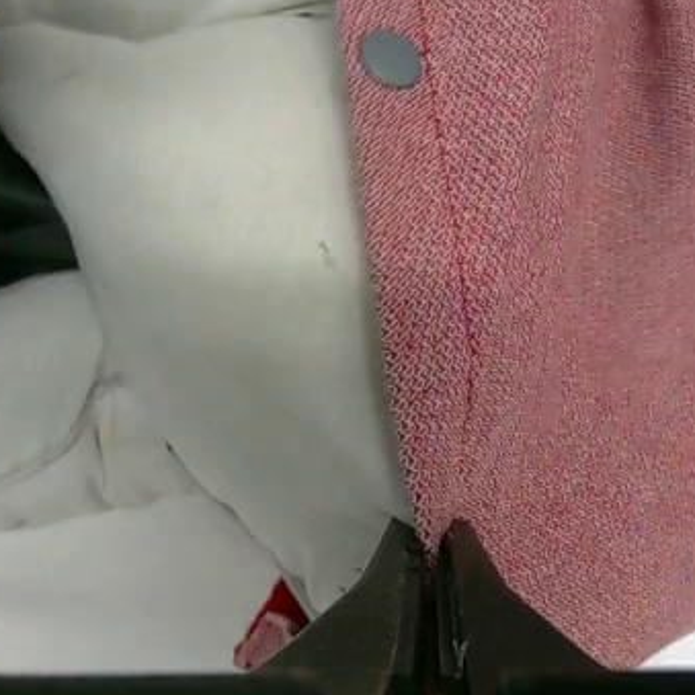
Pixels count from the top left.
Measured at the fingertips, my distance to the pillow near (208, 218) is eight centimetres.
